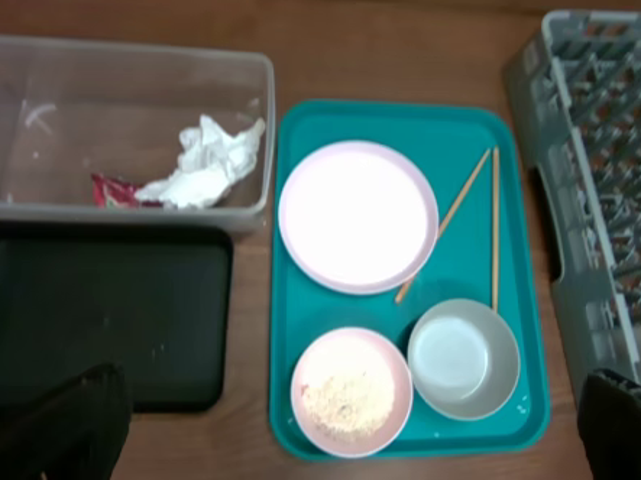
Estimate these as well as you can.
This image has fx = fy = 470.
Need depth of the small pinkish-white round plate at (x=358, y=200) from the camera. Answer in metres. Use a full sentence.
In this image, the depth of the small pinkish-white round plate at (x=358, y=200) is roughly 0.568 metres.
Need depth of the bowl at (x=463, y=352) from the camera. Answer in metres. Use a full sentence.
In this image, the depth of the bowl at (x=463, y=352) is roughly 0.525 metres.
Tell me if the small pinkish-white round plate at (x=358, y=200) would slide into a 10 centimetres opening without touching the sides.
no
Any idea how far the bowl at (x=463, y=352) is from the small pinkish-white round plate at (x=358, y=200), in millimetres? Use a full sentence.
The distance separating the bowl at (x=463, y=352) and the small pinkish-white round plate at (x=358, y=200) is roughly 213 millimetres.
